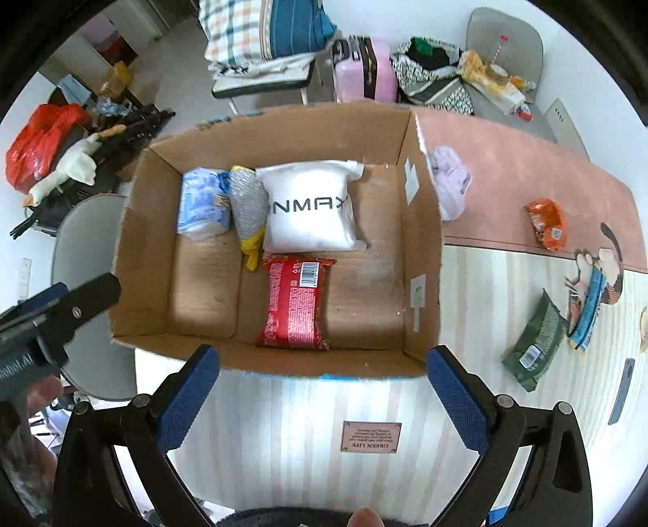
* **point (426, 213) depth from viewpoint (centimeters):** 20.6
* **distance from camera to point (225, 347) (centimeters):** 25.5
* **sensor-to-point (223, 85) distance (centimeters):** 75.5
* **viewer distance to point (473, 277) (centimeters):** 27.6
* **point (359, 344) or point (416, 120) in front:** point (416, 120)
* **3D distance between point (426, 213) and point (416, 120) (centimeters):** 9.5
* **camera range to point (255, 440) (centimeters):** 27.8
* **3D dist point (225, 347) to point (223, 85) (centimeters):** 104.4
